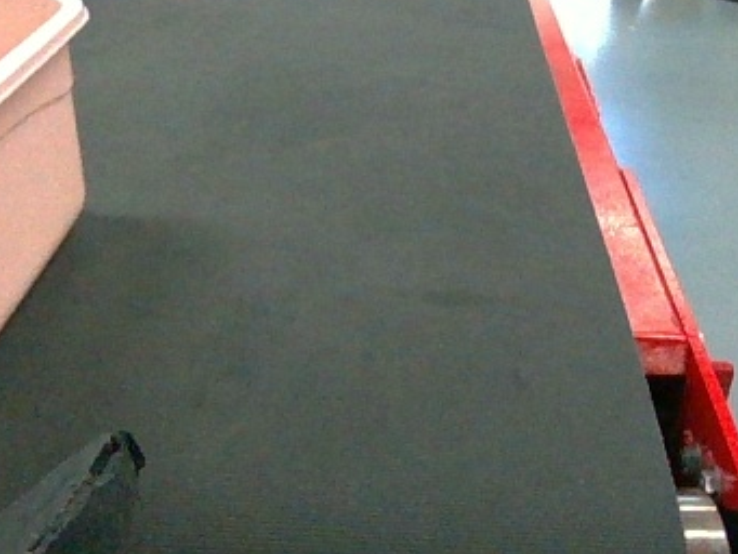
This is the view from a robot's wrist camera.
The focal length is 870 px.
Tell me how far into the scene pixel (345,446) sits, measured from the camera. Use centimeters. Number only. 41.8
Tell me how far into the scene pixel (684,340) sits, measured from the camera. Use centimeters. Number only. 49.3
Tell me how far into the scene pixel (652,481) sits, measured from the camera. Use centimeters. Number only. 39.7
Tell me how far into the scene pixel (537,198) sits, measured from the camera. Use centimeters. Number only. 63.5
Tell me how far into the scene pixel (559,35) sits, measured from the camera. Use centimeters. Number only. 94.7
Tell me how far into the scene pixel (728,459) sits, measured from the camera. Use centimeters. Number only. 42.1
